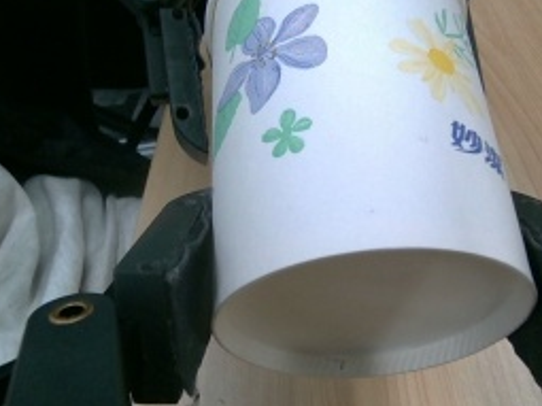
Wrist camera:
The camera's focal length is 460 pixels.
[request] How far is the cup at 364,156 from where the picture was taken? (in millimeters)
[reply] 66 millimeters
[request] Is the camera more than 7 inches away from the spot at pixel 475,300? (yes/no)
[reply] no
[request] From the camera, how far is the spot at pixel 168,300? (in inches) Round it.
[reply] 3 inches
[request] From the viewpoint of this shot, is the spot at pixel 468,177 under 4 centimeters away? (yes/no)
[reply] no
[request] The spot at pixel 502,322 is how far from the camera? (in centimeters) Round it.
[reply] 8 centimeters
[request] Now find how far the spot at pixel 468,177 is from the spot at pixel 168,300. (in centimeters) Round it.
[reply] 5 centimeters
